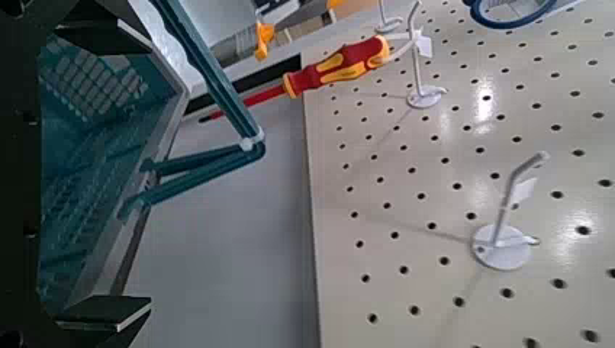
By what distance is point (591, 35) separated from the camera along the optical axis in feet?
0.95

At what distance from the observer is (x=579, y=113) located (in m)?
0.25

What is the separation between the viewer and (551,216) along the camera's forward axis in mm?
211

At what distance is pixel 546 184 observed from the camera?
0.739 feet

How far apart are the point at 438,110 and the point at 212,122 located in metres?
0.37

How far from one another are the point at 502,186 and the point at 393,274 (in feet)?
0.35

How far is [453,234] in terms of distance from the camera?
0.23m

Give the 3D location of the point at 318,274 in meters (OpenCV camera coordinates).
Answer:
(0.008, 0.080, 0.253)

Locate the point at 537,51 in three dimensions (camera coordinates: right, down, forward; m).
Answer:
(0.224, -0.123, 0.305)

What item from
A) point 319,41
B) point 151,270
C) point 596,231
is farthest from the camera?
point 319,41

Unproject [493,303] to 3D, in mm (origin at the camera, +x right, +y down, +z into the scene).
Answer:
(115, 80, 194)

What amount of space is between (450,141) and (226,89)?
20.0 cm

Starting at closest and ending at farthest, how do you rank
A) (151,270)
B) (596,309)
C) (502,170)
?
(596,309) < (502,170) < (151,270)

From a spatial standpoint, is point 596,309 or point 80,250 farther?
point 80,250

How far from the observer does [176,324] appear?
314mm

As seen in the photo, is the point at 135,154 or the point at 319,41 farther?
the point at 319,41

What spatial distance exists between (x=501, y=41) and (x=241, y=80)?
14.95 inches

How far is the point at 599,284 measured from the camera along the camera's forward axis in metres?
0.18

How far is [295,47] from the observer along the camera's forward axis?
1.758 feet

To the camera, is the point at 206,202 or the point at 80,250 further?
the point at 206,202

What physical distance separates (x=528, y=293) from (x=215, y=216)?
1.044 feet

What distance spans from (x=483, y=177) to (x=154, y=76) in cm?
34.0

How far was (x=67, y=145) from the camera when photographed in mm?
358
